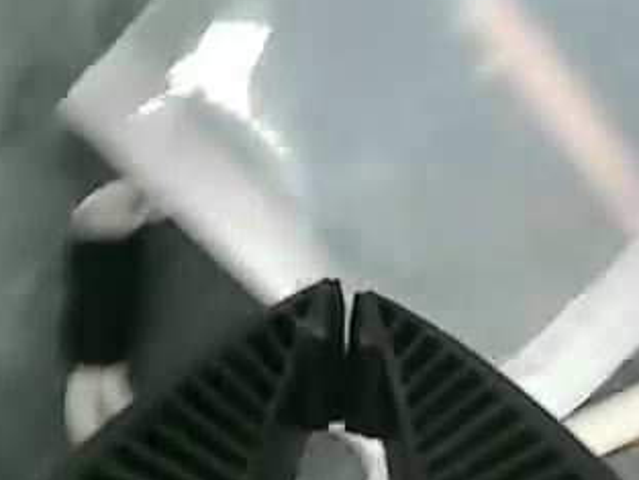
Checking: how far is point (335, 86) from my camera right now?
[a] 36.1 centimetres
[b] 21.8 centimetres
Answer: b
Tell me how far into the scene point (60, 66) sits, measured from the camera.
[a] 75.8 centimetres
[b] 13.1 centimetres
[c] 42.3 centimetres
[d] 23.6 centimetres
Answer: d
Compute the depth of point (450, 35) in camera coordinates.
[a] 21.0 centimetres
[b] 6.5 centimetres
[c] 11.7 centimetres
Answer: a
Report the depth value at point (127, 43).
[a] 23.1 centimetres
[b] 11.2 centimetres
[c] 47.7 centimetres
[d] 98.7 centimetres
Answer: a
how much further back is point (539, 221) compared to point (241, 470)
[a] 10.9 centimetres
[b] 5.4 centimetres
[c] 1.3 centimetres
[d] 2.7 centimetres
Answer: a
